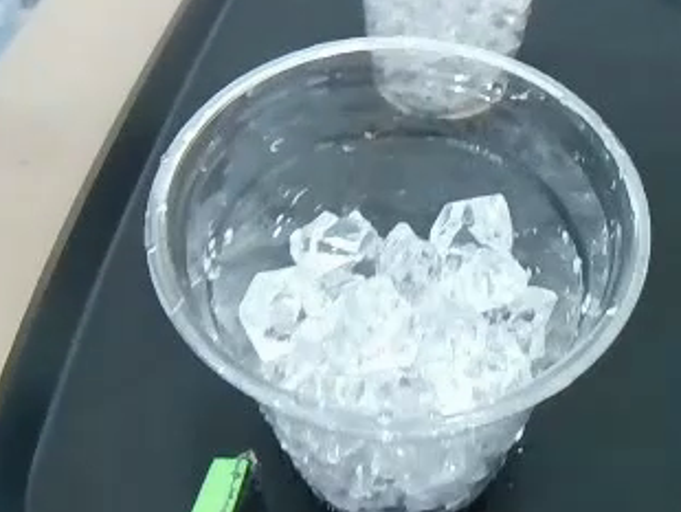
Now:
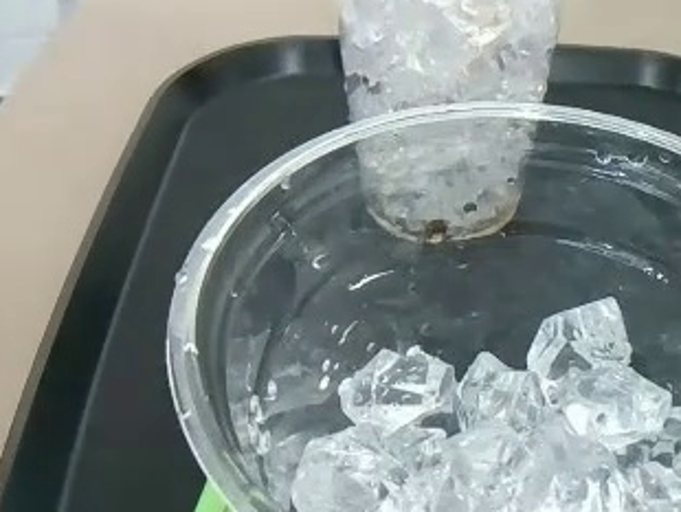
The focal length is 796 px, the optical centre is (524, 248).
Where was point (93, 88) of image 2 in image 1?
out of view
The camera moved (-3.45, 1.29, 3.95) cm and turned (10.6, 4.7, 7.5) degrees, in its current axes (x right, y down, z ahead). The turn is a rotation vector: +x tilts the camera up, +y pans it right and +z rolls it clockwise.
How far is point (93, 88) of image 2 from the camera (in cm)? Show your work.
In image 1: out of view, so can't triangulate
Estimated depth ≈ 29.8 cm
